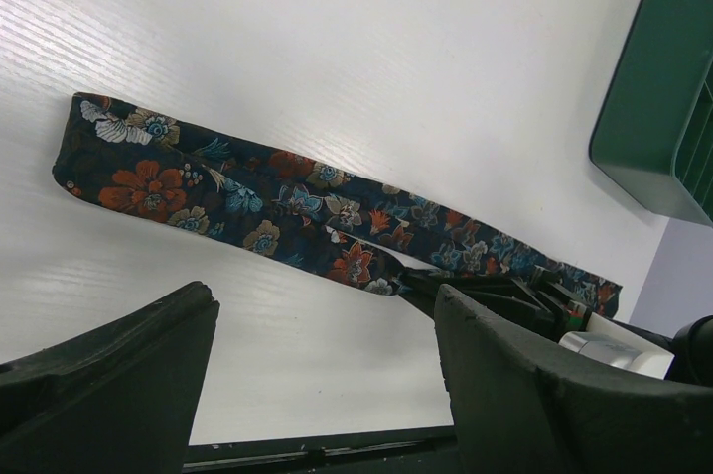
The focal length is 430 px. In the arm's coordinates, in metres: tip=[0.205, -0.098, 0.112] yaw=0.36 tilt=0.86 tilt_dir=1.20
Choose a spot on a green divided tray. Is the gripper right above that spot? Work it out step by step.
Green divided tray: pixel (671, 141)
Spot straight below the gripper: (214, 231)
Error right in the picture ≈ 0.432 m
Error up in the picture ≈ 0.034 m
Picture right, in the arm's axes = (cos(yaw), sin(yaw)) = (cos(0.36), sin(0.36)) = (0.936, 0.352)
Picture up, in the arm's axes = (-sin(yaw), cos(yaw)) = (-0.352, 0.936)
Move = error right · picture right + error up · picture up = 0.432 · (0.936, 0.352) + 0.034 · (-0.352, 0.936) = (0.392, 0.184) m
Goal = tip + move = (0.205, -0.098) + (0.392, 0.184) = (0.597, 0.086) m
Distance to move = √(0.392² + 0.184²) = 0.433 m
Lined up (within 0.02 m)? 0.433 ≥ 0.02, so no
